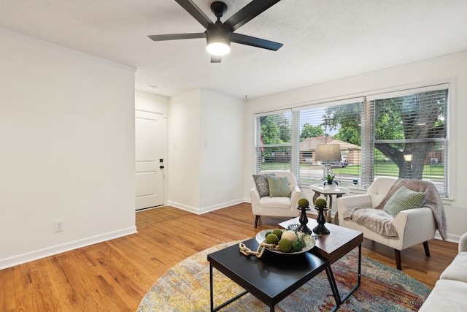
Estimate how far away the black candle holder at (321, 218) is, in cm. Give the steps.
Endpoints: (323, 207), (320, 235)
Actual span ≈ 25.5 cm
Span in pixels = √((323 − 320)² + (235 − 207)²) = 28 px
Focal length ≈ 220 px
Distance = focal length × actual span ÷ span in pixels = 220 × 25.5 ÷ 28 = 200.4 cm
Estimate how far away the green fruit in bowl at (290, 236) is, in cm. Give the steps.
Endpoints: (281, 234), (297, 238)
Actual span ≈ 12.0 cm
Span in pixels = √((297 − 281)² + (238 − 234)²) = 16 px
Distance = focal length × actual span ÷ span in pixels = 220 × 12.0 ÷ 16 = 165.0 cm
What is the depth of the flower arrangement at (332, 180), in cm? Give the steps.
Endpoints: (323, 182), (340, 182)
Actual span ≈ 28.5 cm
Span in pixels = 340 − 323 = 17 px
Distance = focal length × actual span ÷ span in pixels = 220 × 28.5 ÷ 17 = 368.8 cm
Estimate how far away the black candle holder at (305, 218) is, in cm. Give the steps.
Endpoints: (304, 207), (304, 233)
Actual span ≈ 23.9 cm
Span in pixels = 233 − 207 = 26 px
Distance = focal length × actual span ÷ span in pixels = 220 × 23.9 ÷ 26 = 202.2 cm
